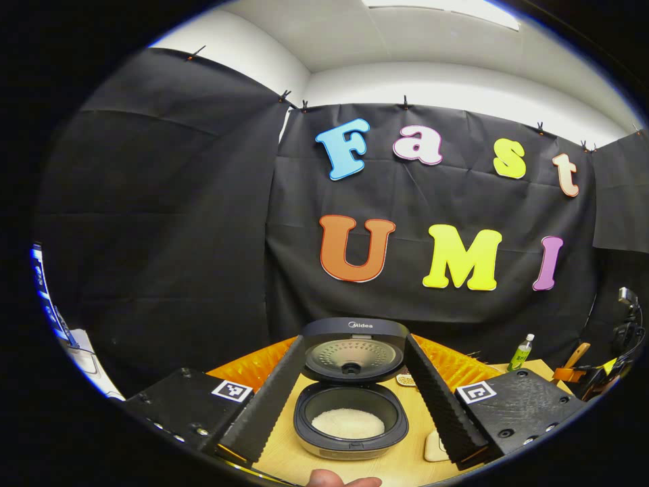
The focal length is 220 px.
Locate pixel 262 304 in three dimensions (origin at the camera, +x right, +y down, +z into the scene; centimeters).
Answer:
(-28.6, 30.6, 90.9)

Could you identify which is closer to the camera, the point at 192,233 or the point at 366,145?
the point at 192,233

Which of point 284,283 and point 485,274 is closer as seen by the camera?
point 485,274

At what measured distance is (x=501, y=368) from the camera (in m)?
0.473

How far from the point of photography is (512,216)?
2.082ft

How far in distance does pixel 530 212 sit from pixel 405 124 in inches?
28.48

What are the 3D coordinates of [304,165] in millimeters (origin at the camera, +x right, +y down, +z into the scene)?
(-103, -406, 936)

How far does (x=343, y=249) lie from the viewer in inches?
34.53

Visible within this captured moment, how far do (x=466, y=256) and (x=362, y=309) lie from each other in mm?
497

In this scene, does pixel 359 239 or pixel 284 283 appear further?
pixel 284 283

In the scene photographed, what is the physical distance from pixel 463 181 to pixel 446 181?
0.251ft

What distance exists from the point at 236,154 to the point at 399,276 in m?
0.856

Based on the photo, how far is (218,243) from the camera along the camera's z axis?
74.1cm

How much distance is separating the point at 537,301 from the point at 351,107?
136.3cm

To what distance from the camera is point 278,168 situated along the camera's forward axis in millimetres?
951

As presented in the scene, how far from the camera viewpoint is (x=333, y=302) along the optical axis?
876 millimetres

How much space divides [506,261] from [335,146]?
0.943 metres

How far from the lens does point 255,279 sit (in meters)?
0.887

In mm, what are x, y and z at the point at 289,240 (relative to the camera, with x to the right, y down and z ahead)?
(-154, -15, 937)

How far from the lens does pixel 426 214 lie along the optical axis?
77.3 centimetres

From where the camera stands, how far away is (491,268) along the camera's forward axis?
26.30 inches
